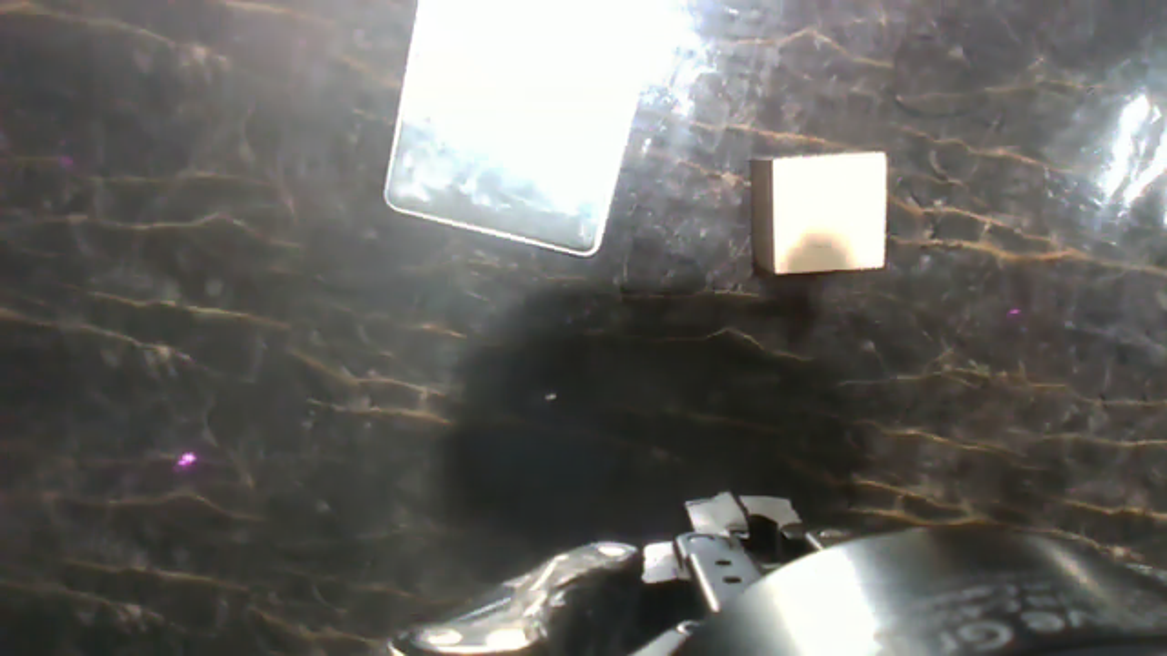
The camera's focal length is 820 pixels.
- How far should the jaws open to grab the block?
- 61 mm
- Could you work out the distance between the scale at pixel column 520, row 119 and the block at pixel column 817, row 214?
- 145 mm
